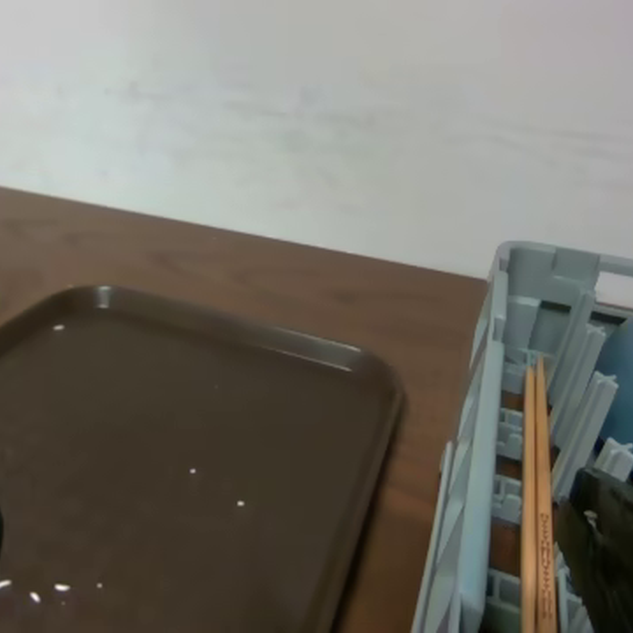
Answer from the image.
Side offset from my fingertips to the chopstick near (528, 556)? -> Best guess: 12.4cm right.
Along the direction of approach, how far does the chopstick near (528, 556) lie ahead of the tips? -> Something like 13.0cm.
